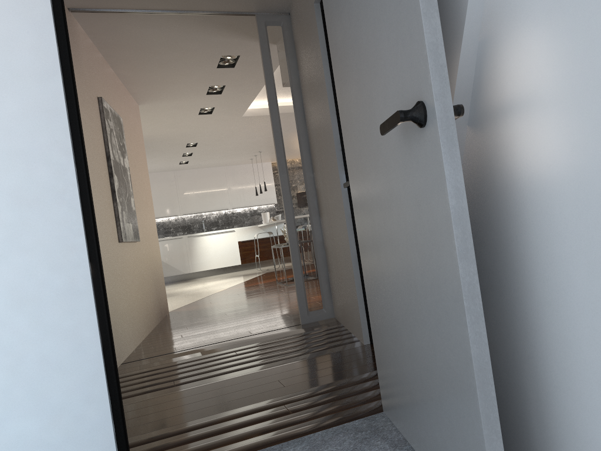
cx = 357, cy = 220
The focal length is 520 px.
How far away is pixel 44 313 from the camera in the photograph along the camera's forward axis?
5.07ft

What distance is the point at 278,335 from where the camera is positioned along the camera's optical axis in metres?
3.80

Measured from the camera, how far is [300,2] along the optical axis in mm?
3598

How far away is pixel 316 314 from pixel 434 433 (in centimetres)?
280

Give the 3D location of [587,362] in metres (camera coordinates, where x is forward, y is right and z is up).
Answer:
(0.99, 0.44, -0.27)

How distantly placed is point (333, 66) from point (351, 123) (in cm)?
30

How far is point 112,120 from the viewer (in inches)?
172

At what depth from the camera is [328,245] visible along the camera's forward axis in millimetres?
3968

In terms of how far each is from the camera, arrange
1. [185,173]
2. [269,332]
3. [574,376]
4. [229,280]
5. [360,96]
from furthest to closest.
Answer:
[185,173], [229,280], [269,332], [360,96], [574,376]

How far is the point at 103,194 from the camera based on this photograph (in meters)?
3.82

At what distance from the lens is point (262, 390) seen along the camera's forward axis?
2.51 m

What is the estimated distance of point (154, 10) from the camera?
3.81m

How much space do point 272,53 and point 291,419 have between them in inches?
119

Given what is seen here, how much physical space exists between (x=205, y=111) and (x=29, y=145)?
5.67 m

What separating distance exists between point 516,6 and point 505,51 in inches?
3.8

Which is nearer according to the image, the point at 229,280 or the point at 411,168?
the point at 411,168

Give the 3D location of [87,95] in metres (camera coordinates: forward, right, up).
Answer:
(3.77, -1.97, 0.91)

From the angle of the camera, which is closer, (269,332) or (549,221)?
(549,221)

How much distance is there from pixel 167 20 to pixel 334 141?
6.27ft

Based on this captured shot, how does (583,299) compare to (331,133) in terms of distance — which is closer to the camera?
(583,299)

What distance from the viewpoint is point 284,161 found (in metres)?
4.12

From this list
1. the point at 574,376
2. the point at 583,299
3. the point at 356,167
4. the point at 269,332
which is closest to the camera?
the point at 583,299

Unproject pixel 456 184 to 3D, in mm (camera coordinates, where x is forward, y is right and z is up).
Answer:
(1089, 209, 76)
